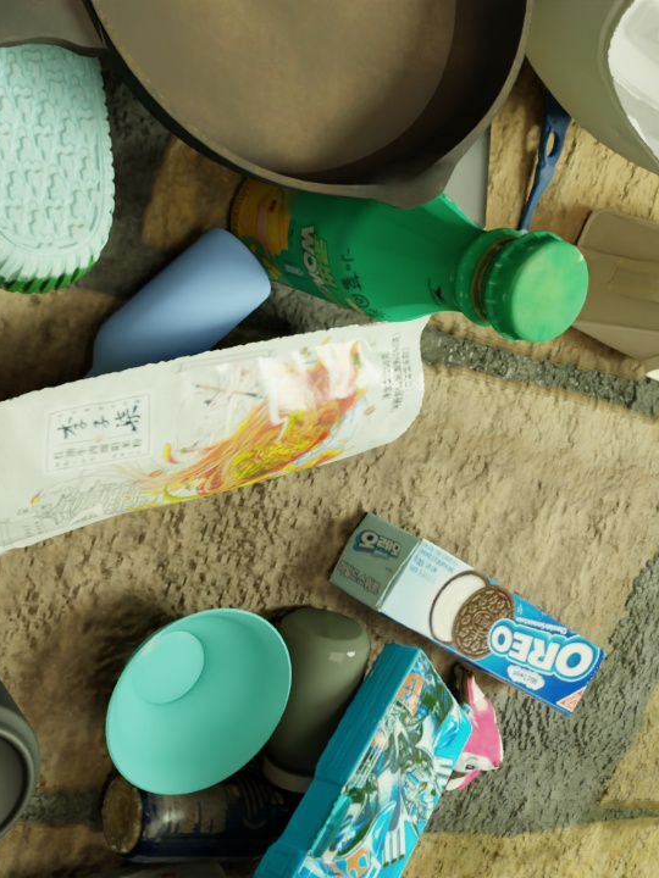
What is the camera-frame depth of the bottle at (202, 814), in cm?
71.5
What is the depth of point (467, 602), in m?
0.734
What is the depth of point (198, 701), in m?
0.648
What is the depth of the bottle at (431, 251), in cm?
53.7
